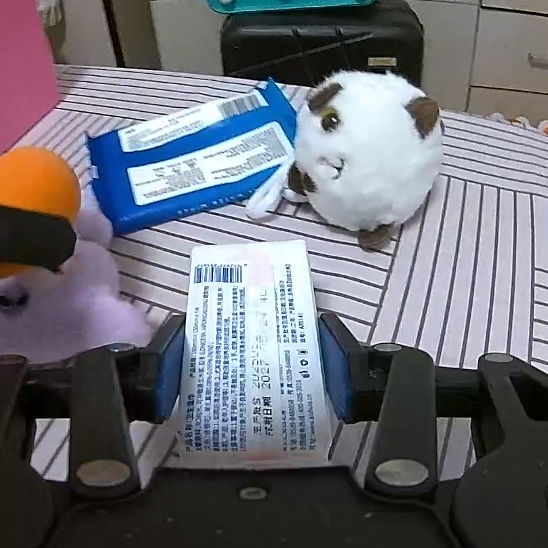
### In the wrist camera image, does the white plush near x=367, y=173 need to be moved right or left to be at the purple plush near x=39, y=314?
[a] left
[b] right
[a] left

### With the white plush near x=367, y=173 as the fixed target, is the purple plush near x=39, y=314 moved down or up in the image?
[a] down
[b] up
[b] up

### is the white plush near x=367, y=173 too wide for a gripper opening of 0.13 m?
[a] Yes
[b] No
[b] No

